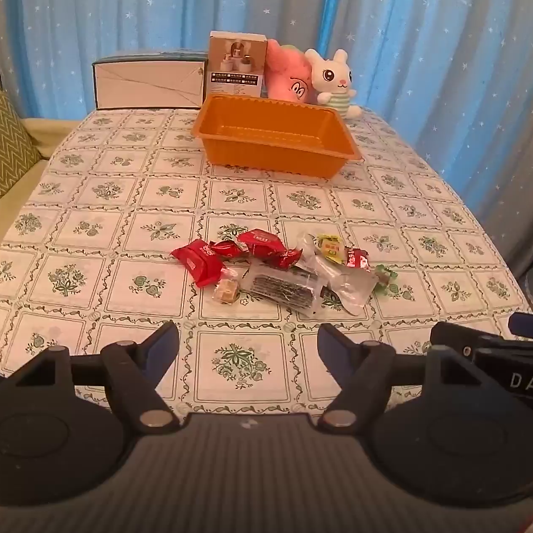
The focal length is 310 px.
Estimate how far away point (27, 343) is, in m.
0.26
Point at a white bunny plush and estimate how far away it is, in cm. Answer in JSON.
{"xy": [330, 78], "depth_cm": 64.9}
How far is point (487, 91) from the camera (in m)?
0.73
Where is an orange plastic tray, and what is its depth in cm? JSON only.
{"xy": [257, 146], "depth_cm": 46.2}
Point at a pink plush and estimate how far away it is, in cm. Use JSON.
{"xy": [288, 70], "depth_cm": 67.1}
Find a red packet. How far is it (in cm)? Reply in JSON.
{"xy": [201, 262], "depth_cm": 33.6}
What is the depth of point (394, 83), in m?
0.85
